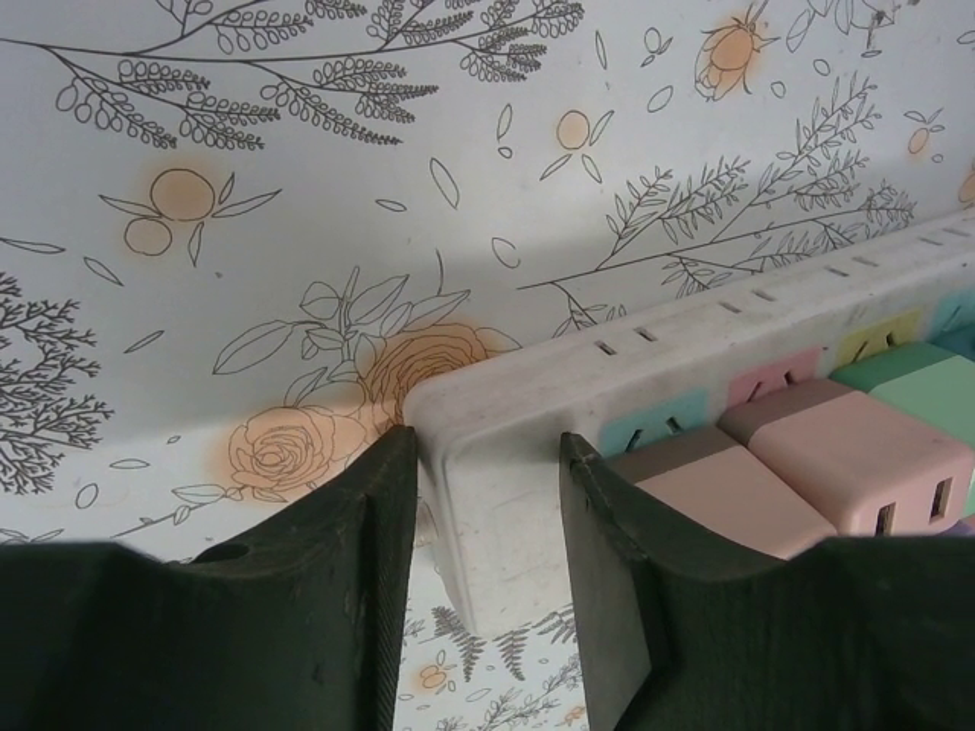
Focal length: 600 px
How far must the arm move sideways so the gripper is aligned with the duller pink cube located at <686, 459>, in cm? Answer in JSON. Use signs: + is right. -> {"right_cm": 5.1}
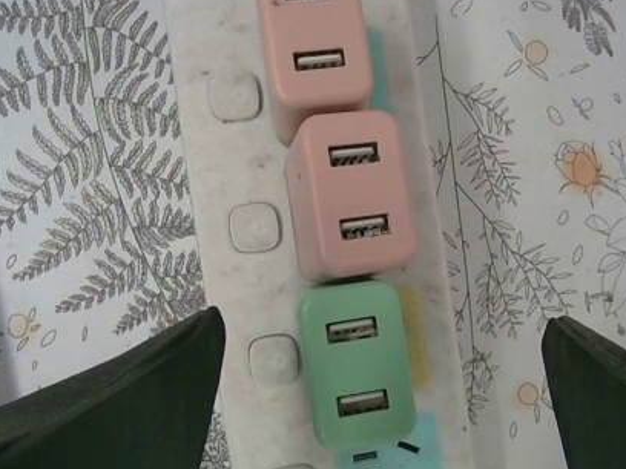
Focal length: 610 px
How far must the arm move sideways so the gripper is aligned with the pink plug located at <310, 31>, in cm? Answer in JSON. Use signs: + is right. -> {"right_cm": -1.8}
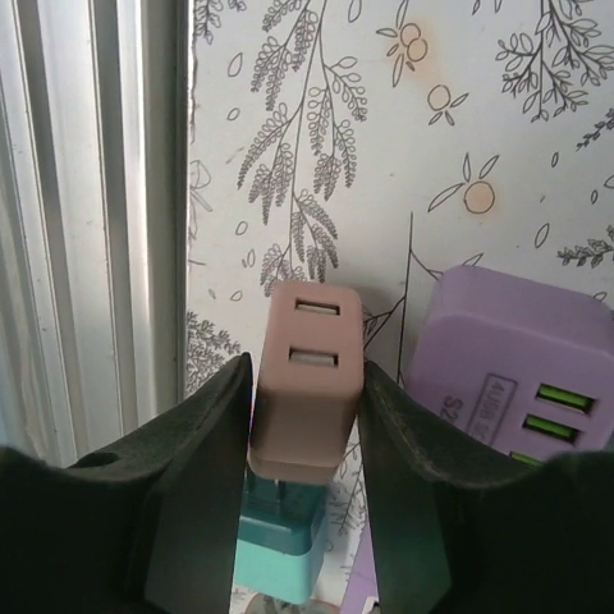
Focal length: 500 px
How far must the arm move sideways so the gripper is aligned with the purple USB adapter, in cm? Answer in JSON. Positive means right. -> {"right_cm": 5.1}
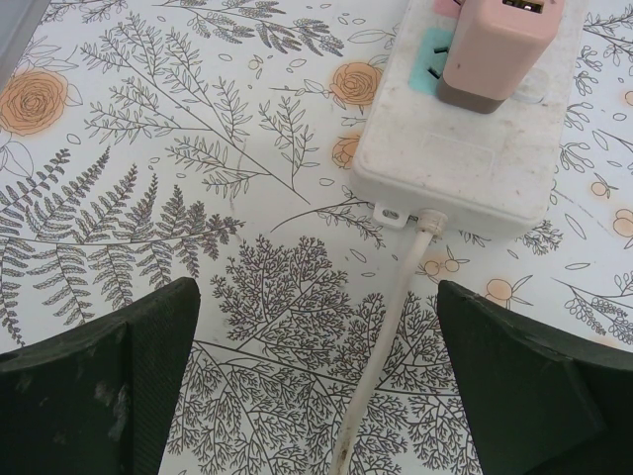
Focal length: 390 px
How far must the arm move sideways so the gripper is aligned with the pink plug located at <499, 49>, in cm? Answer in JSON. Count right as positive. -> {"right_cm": 6.0}
